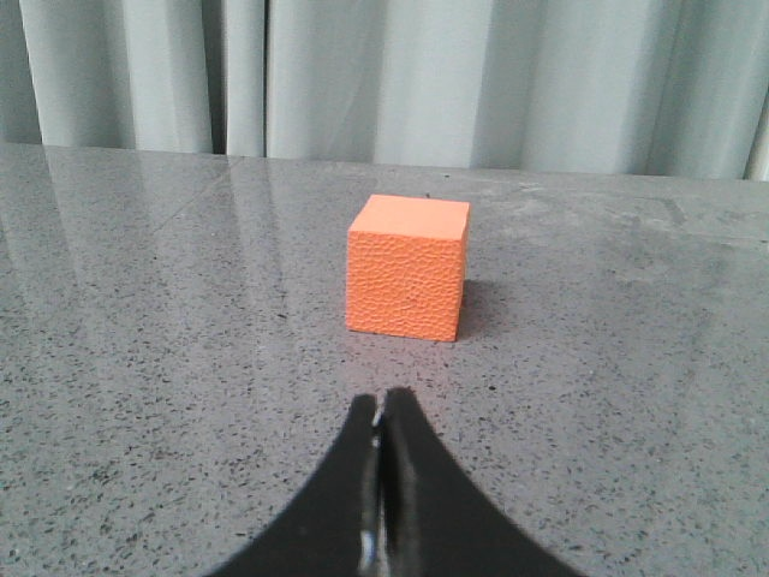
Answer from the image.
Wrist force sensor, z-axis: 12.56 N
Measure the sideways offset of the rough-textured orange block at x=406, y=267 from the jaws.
right: 0.9 centimeters
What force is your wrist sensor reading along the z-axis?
My wrist sensor reads 12.56 N along the z-axis.
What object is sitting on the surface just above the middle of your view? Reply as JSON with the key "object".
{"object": "block"}
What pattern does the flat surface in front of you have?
The surface is covered in small, dense speckles.
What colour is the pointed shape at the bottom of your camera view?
Black and dark grey
